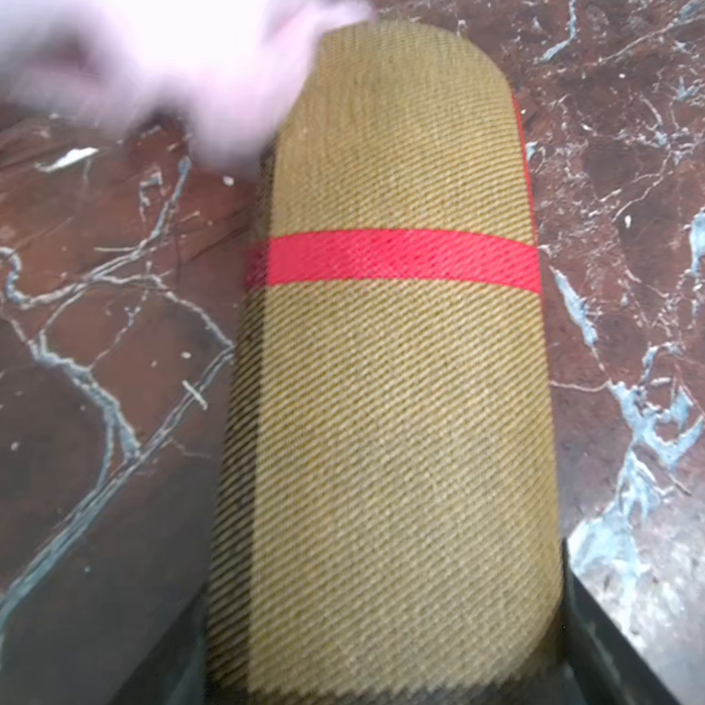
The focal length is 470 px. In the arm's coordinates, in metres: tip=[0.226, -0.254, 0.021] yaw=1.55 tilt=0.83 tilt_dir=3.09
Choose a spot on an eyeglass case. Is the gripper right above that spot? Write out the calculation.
Eyeglass case: pixel (394, 401)
Where the gripper would land: (388, 575)
Offset right in the image ~ -0.001 m
Offset up in the image ~ 0.028 m
Image right, in the arm's axes = (cos(yaw), sin(yaw)) = (cos(1.55), sin(1.55)) = (0.021, 1.000)
Image up, in the arm's axes = (-sin(yaw), cos(yaw)) = (-1.000, 0.021)
Move = offset right * image right + offset up * image up = -0.001 * (0.021, 1.000) + 0.028 * (-1.000, 0.021) = (-0.028, 0.000) m
Goal = tip + move = (0.226, -0.254) + (-0.028, 0.000) = (0.198, -0.254) m
Distance to move = sqrt((-0.028)**2 + 0.000**2) = 0.028 m
Lined up (within 0.02 m)? 0.028 >= 0.02, so no
